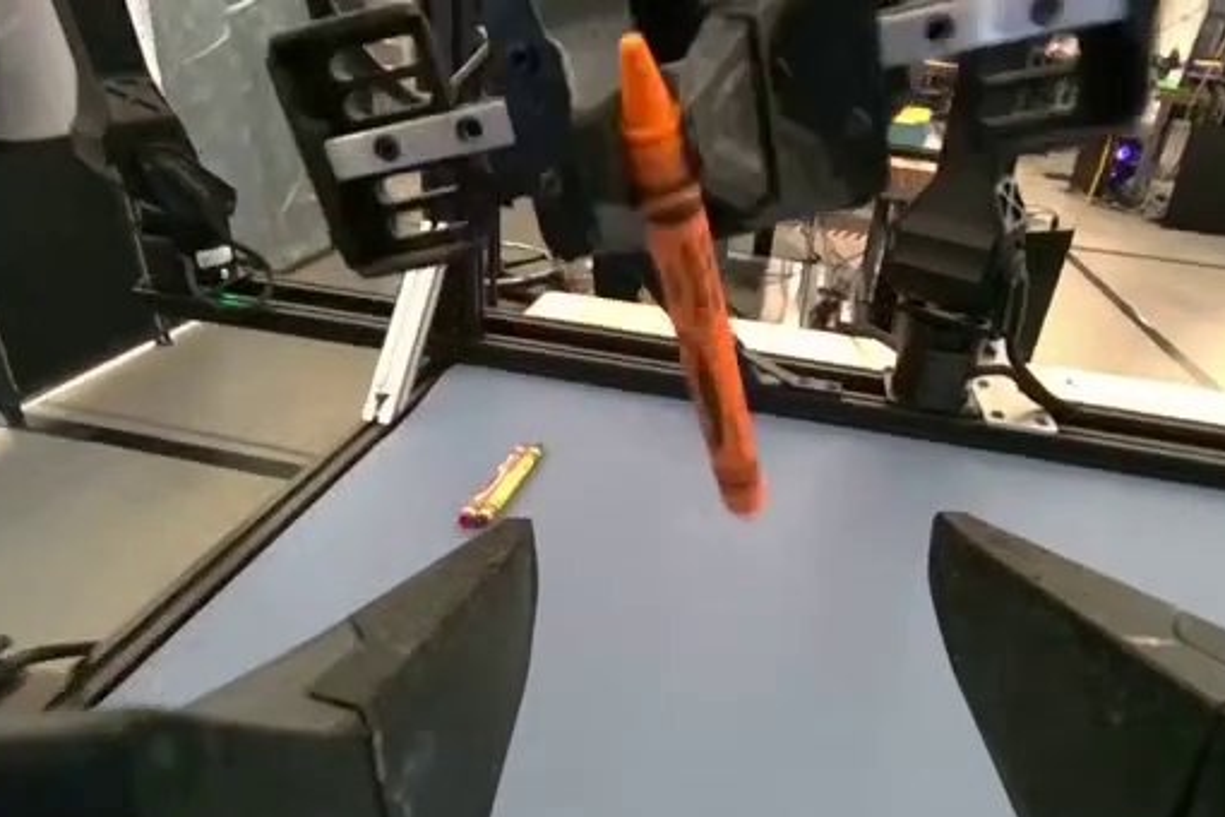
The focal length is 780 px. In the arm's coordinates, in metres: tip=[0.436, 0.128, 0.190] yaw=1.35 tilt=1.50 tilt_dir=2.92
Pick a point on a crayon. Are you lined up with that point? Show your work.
Crayon: at (481, 508)
Spot straight below the gripper: below the image
Gap right in the image: about -0.094 m
Gap up in the image: about 0.274 m
Image right, in the arm's axes = (cos(yaw), sin(yaw)) = (cos(1.35), sin(1.35)) = (0.219, 0.976)
Image up, in the arm's axes = (-sin(yaw), cos(yaw)) = (-0.976, 0.219)
Move = gap right * image right + gap up * image up = -0.094 * (0.219, 0.976) + 0.274 * (-0.976, 0.219) = (-0.288, -0.032) m
New position = tip + move = (0.436, 0.128) + (-0.288, -0.032) = (0.148, 0.096) m
Length of the move = sqrt((-0.288)^2 + (-0.032)^2) = 0.290 m
Lined up (within 0.02 m)? 0.290 >= 0.02, so no
